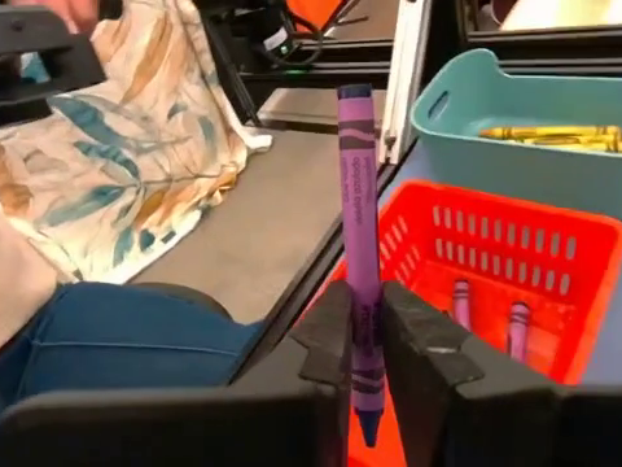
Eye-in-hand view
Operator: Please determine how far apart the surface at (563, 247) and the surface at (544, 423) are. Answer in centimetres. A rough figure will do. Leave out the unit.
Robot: 19
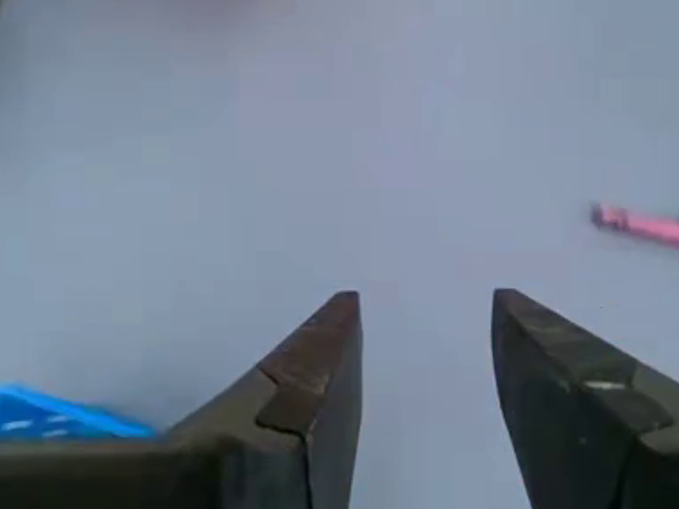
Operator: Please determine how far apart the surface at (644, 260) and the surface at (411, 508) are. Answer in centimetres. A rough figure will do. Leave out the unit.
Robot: 16
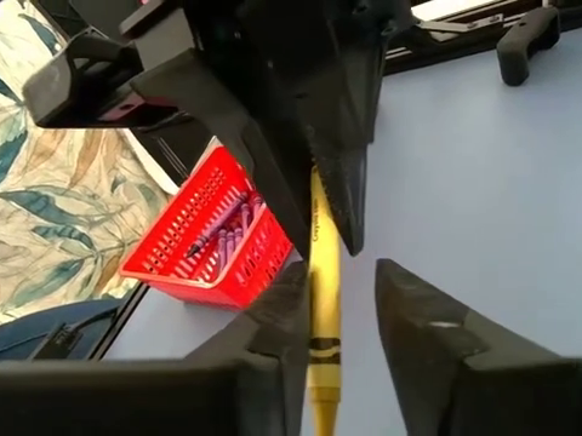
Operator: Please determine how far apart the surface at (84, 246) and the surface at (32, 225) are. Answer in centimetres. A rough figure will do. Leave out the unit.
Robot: 23
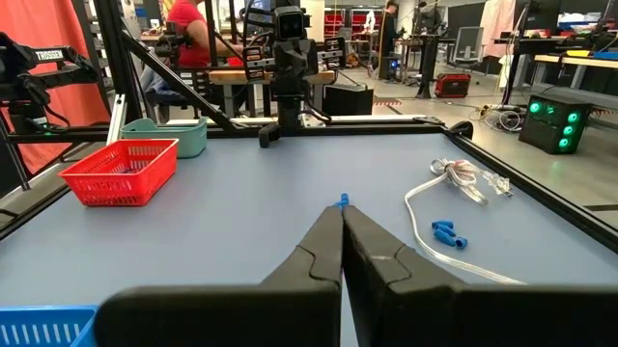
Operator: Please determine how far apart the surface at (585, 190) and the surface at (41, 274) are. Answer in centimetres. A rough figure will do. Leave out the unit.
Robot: 288
